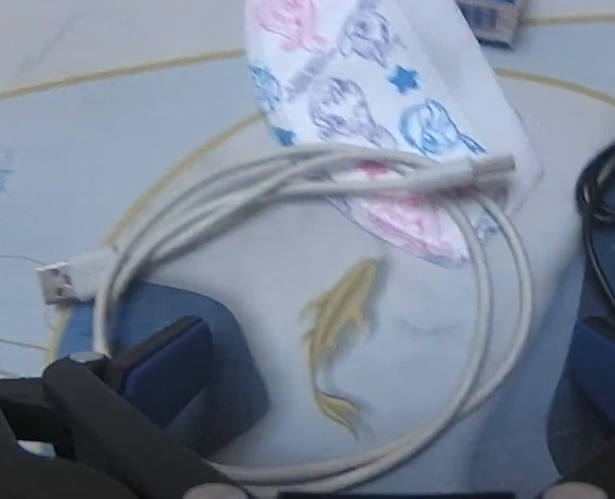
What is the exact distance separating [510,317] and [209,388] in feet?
0.278

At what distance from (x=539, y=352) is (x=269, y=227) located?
0.086 m

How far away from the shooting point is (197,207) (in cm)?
18.9

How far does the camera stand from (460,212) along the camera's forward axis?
0.575 ft

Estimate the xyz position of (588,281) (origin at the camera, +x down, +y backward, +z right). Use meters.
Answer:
(0.010, -0.160, 0.079)

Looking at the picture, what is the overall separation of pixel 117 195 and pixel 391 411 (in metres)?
0.111

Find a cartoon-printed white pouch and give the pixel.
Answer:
[377,92]

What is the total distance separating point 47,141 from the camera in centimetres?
21.2

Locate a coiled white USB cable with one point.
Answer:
[246,182]

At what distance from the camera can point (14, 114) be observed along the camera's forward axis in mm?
222

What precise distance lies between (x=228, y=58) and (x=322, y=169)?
0.063 metres

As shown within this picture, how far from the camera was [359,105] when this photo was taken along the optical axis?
0.612ft

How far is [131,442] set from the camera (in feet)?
0.254

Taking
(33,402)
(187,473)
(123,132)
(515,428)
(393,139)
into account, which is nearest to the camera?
(187,473)

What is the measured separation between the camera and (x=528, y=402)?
0.149 meters

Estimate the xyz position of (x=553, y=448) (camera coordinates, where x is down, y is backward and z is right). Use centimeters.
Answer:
(5.3, -14.2, 6.1)

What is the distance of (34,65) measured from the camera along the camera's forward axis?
0.233m

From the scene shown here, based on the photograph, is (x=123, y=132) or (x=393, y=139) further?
(x=123, y=132)

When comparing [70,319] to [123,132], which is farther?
[123,132]
